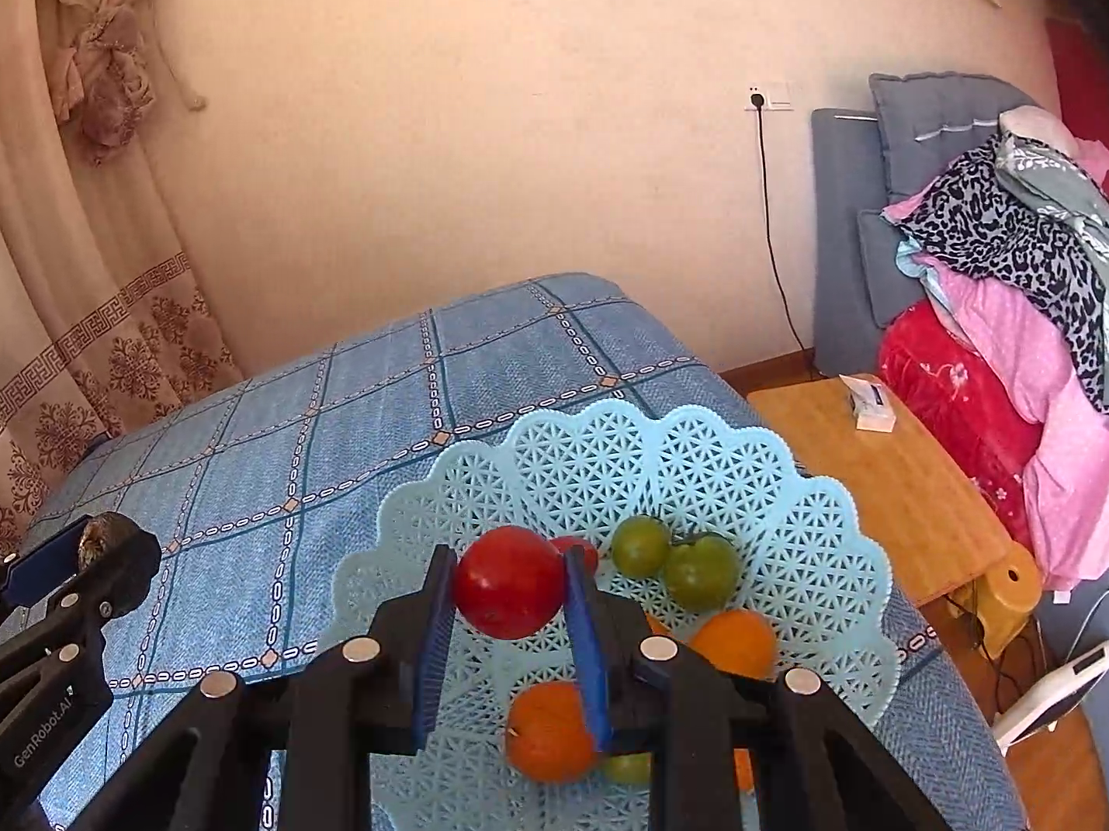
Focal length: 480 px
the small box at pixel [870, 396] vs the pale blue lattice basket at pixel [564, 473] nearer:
pale blue lattice basket
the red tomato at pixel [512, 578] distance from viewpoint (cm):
11
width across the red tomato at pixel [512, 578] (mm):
27
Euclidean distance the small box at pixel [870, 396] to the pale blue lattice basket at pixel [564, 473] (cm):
92
